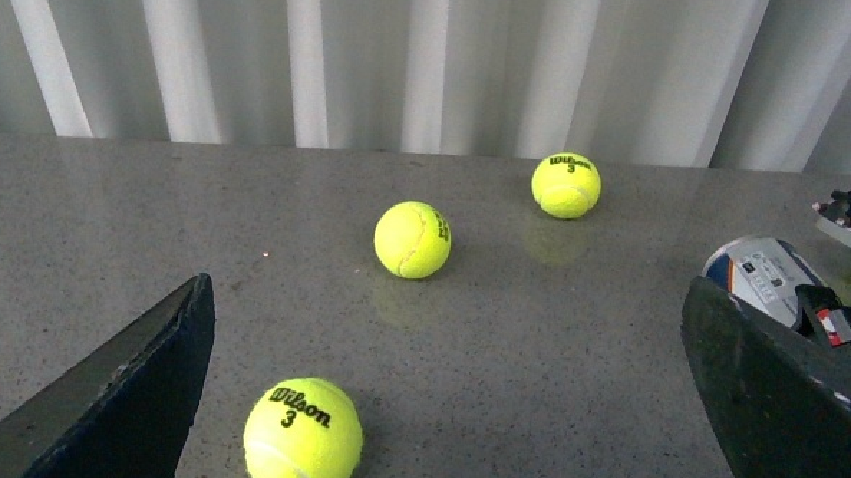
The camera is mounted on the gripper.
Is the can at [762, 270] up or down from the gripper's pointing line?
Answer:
Move the gripper down.
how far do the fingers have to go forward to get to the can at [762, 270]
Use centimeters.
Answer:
22.6 centimeters ahead.
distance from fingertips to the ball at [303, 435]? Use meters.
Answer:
About 0.242 meters straight-line.
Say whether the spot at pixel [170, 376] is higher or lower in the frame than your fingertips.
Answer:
The spot at pixel [170, 376] is lower in the frame.
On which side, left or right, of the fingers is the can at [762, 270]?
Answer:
I'm going with right.
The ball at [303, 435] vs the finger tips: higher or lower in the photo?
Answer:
In the photo, the ball at [303, 435] appears lower than the finger tips.
